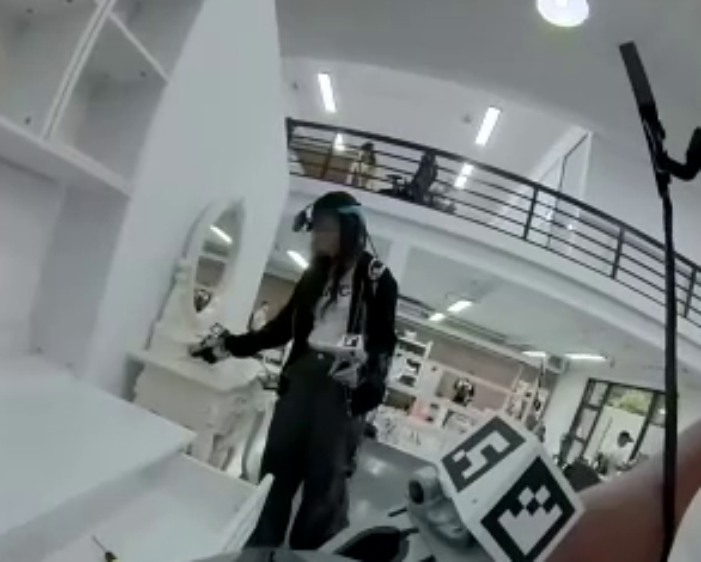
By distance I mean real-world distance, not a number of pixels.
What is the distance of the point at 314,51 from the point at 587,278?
4218mm

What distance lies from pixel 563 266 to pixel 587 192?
1.40 m

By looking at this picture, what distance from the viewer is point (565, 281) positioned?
3.96 meters

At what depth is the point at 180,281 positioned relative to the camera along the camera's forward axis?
151.2cm

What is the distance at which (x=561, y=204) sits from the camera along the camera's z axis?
4.38 m

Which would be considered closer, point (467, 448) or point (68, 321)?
point (467, 448)

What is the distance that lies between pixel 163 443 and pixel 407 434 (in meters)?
5.08

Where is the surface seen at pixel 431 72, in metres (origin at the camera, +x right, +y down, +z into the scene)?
(1.081, -2.658, 4.607)

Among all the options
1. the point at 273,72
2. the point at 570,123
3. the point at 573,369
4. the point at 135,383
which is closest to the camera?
the point at 135,383

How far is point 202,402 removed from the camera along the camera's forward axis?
1242 millimetres

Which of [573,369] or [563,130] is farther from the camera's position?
[573,369]

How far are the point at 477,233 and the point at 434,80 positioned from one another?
2.22 meters

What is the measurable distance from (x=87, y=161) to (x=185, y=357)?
997 millimetres

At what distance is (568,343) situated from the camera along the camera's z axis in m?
5.37

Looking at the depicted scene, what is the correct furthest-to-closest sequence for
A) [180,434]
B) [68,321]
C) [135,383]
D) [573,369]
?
[573,369] → [135,383] → [68,321] → [180,434]

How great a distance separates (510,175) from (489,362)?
9.504 ft

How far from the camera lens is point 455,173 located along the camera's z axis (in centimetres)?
449.4

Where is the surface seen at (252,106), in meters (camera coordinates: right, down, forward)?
(-0.464, -0.915, 1.807)

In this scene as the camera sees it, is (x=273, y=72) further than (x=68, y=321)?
Yes

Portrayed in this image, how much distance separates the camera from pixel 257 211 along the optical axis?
228.0cm

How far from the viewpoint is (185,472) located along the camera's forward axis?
0.67m

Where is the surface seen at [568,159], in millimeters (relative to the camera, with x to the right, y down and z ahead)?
(3053, -1800, 5008)

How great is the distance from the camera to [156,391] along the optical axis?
125.3 cm
